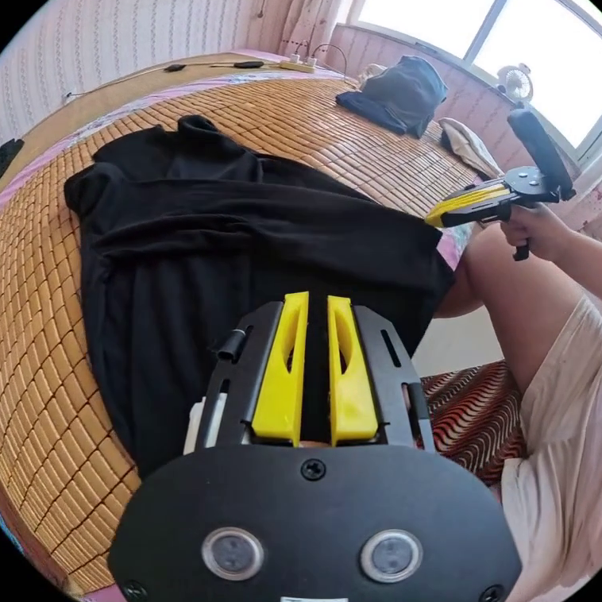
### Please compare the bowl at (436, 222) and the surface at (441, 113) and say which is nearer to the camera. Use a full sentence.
This image doesn't seem to have a bowl in it.

### At which pixel can you see a beige cloth, and how far away, in meters?
(470, 144), 0.544m

### From where this photo was taken, how far away is the red-and-black striped cushion? Answer in meters. Use a full sentence.
The camera is separated from the red-and-black striped cushion by 0.278m.

### Point to the black long sleeve shirt.
(215, 239)

### depth of the surface at (310, 167)
Answer in meters. Use a full sentence.
The camera sees the surface at (310, 167) at a depth of 0.376m.

